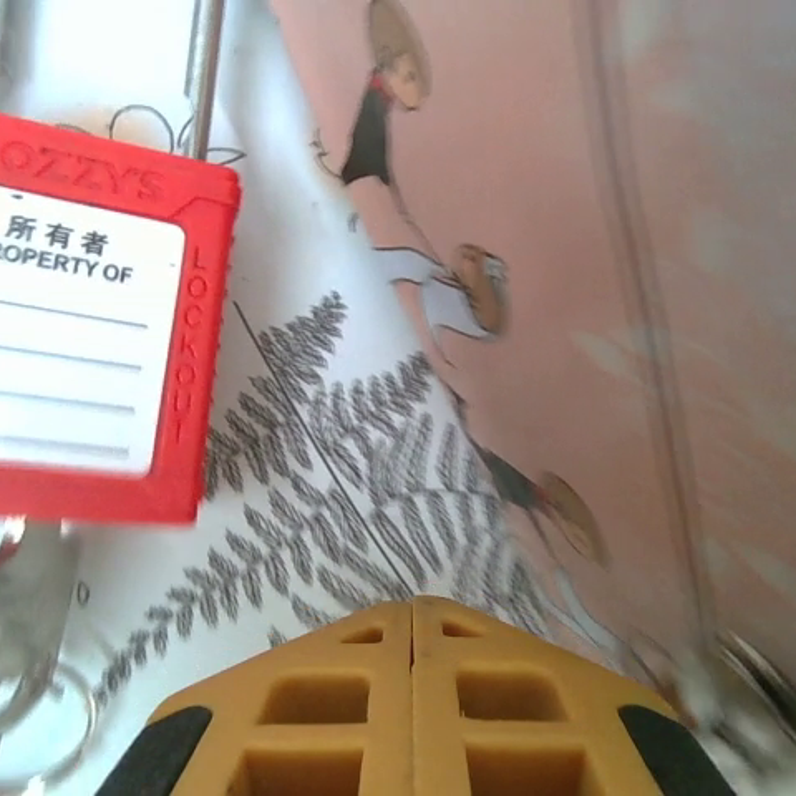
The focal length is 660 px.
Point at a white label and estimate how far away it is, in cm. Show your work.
Position in the image: (35, 314)
Opposite edges: (12, 462), (54, 200)
Size in pixels = sqrt((54 - 12)^2 + (462 - 200)^2) = 265 px
Real size ≈ 3.0 cm
Distance from the camera = focal length * real size / size in pixels = 660 * 3.0 / 265 = 7.5 cm
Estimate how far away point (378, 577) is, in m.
0.11
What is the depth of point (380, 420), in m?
0.11
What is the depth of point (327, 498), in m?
0.11
